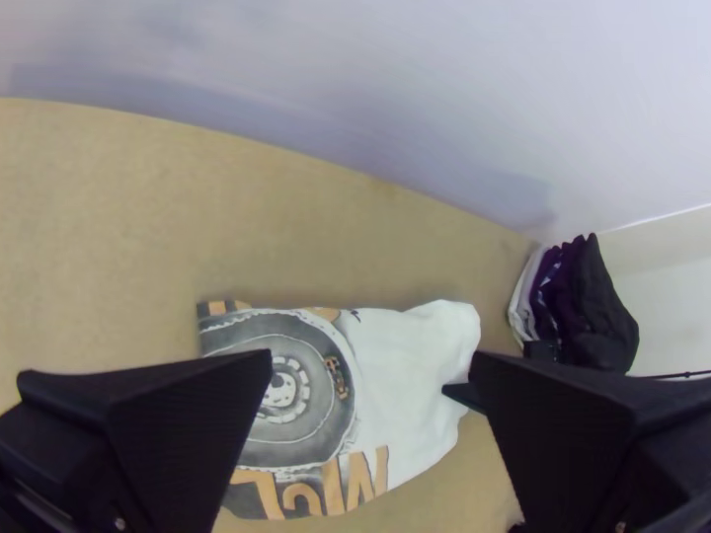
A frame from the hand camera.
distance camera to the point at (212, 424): 3 in
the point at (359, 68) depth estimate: 16 in
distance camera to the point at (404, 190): 20 in
